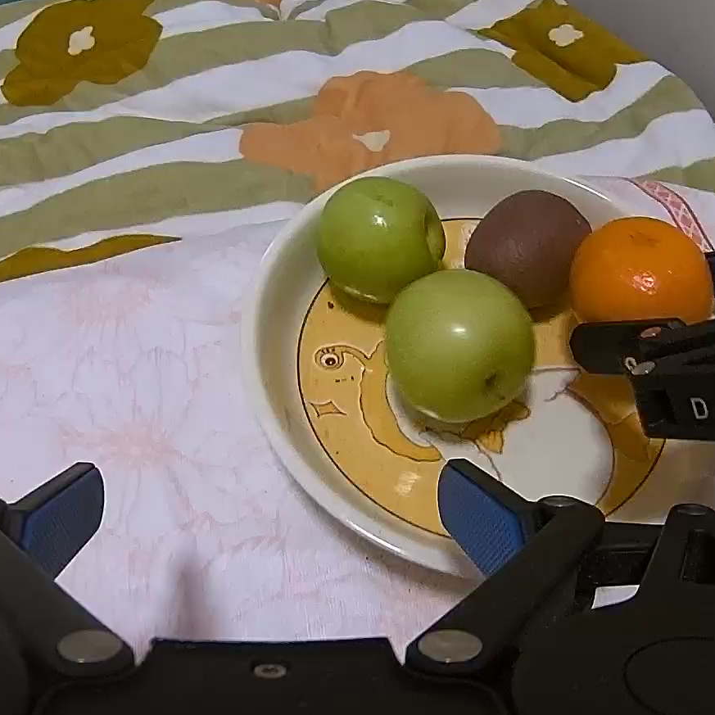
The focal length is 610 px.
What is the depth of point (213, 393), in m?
0.25
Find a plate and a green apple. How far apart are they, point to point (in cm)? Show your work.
Plate: pixel (328, 408), depth ≈ 23.5 cm
Green apple: pixel (378, 231), depth ≈ 23.4 cm
Difference across the image ≈ 7.1 cm
Depth difference = 23.5 − 23.4 = 0.1 cm
Total distance = √(difference across the image² + depth difference²) = √(7.1² + 0.1²) = 7.1 cm
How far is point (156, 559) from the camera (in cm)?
21.1
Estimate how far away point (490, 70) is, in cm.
66.2
